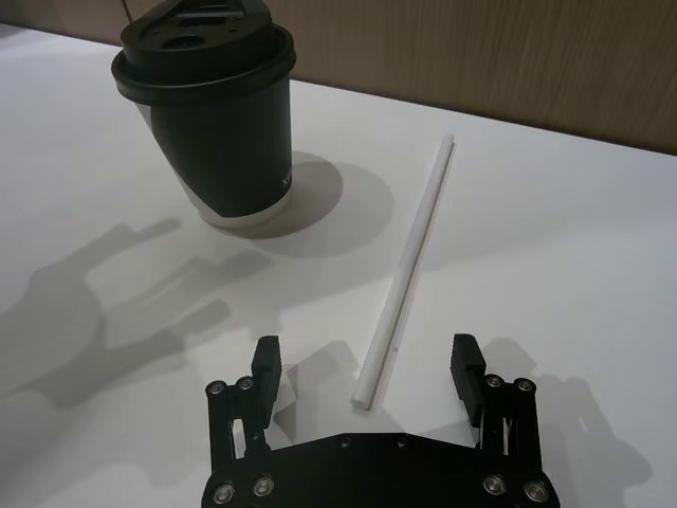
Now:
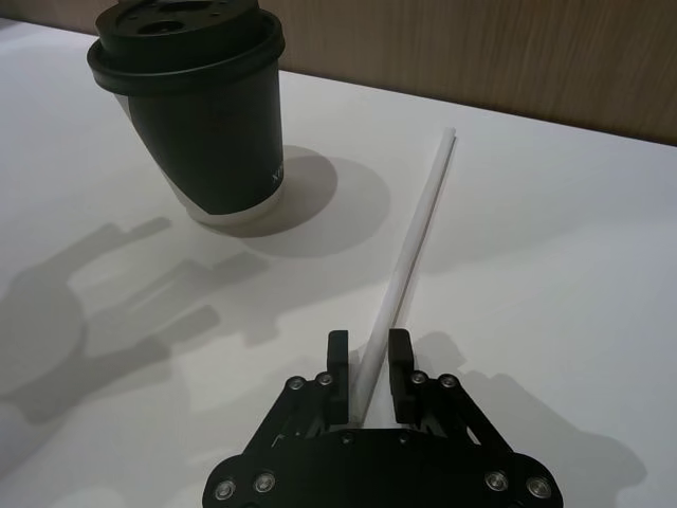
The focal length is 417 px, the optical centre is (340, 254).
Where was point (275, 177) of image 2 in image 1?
[285, 182]
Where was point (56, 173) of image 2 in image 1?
[72, 176]
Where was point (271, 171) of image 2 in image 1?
[281, 177]
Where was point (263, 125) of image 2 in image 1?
[274, 132]
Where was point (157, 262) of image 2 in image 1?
[170, 261]
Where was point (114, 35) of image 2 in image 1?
[139, 49]
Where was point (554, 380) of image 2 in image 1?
[545, 371]
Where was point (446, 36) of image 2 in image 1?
[446, 47]
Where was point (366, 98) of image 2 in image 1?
[368, 106]
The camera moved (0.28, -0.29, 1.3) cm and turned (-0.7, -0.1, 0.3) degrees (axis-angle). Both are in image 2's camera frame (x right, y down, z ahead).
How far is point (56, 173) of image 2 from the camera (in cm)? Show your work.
Match in image 1: (72, 176)
Lens distortion: small
With the camera's turn undone = (72, 176) rotated by (0.7, 0.1, -0.3) degrees = (72, 172)
Disparity in x = 72 − 56 = 16 px
Pixels from centre = 72 − 340 = -268 px
Depth = (focal length × move right − pixels from centre × move ahead) ÷ disparity = (417 × 0.28 − (-268) × 1.3) ÷ 16 = (116.76 − (-348.4)) ÷ 16 = 465.16 ÷ 16 = 29.1 cm
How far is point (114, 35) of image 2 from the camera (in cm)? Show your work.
Match in image 1: (139, 49)
Lens distortion: small
With the camera's turn undone = (139, 49) rotated by (0.7, 0.1, -0.3) degrees = (138, 44)
Disparity in x = 138 − 114 = 24 px
Pixels from centre = 138 − 340 = -202 px
Depth = (focal length × move right − pixels from centre × move ahead) ÷ disparity = (417 × 0.28 − (-202) × 1.3) ÷ 24 = (116.76 − (-262.6)) ÷ 24 = 379.36 ÷ 24 = 15.8 cm
